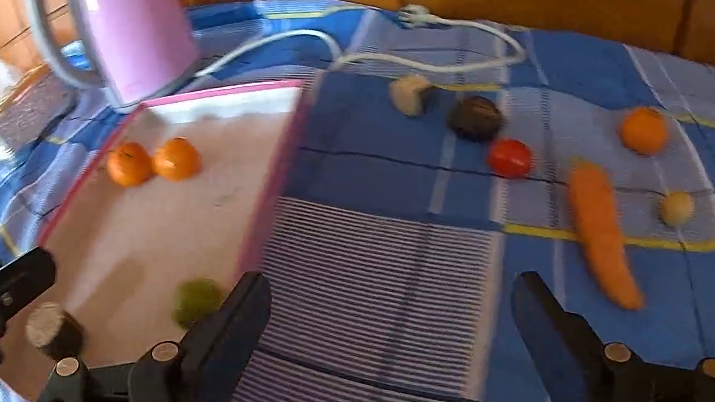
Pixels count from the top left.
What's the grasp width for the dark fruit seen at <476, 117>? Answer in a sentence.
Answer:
The physical width of the dark fruit seen at <476, 117> comes out to 4.1 centimetres.
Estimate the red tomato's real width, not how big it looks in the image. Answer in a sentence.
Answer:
A gripper closing on the red tomato needs an opening of about 3.2 centimetres.
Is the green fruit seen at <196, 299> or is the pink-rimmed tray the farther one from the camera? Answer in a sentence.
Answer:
Checking the green fruit seen at <196, 299> against the pink-rimmed tray, the farther from the camera turns out to be the pink-rimmed tray.
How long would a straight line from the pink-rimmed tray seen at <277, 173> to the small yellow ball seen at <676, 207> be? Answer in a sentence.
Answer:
The Euclidean distance from the pink-rimmed tray to the small yellow ball measures 26.5 centimetres.
